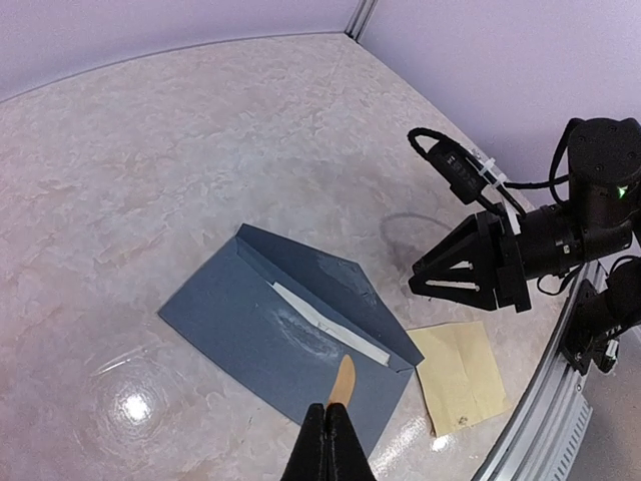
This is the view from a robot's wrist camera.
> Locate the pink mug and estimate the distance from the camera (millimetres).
I don't see the pink mug anywhere in the frame.
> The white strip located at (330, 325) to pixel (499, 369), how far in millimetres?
approximately 214 mm
